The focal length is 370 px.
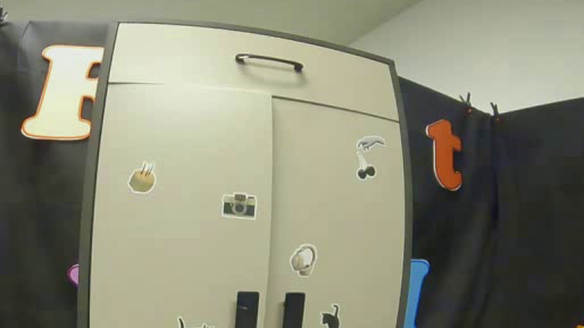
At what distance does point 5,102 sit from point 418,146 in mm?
1165

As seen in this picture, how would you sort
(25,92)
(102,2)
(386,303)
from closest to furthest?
(386,303) → (25,92) → (102,2)

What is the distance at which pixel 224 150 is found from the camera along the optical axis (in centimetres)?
50.5

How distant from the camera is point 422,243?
1.041 m

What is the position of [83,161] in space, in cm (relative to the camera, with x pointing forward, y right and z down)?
(73.7, -46.8, -2.5)

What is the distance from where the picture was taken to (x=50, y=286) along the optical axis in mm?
646

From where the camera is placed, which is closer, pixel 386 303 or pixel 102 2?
pixel 386 303

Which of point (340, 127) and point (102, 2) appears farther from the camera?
point (102, 2)

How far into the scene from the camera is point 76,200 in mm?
718

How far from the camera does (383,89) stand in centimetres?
65.9

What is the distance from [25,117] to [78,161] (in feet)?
0.651

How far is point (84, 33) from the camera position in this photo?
82.2 centimetres

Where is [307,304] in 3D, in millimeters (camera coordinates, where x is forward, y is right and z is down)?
(492, 30, 226)

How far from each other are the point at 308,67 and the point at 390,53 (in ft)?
5.776

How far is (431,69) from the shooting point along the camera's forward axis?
1829mm

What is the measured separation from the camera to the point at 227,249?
18.36 inches

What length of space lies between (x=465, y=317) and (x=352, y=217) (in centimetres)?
84.3

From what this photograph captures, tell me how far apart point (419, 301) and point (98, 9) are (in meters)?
2.481

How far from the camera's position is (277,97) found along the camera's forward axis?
1.878 feet

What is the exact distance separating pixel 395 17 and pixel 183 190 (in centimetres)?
218.8

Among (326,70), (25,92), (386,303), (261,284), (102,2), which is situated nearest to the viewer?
(261,284)

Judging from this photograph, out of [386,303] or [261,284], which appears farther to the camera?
[386,303]

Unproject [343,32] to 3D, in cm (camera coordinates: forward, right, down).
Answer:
(234.1, 40.8, -102.7)
